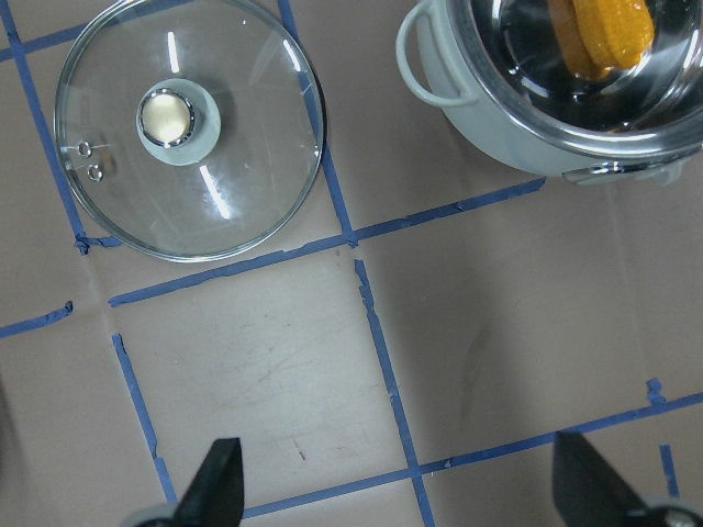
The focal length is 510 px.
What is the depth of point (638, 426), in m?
0.489
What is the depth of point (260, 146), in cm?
45.6
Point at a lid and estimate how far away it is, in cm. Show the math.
Position in the image: (241, 165)
Endpoints: (54, 131), (325, 131)
Size in pixels = 325 - 54 = 271 px
Physical size: about 24.4 cm
Distance from the camera = focal length * physical size / size in pixels = 510 * 24.4 / 271 = 45.9 cm
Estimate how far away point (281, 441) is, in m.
0.495
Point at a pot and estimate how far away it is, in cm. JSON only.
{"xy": [461, 99], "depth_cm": 33.6}
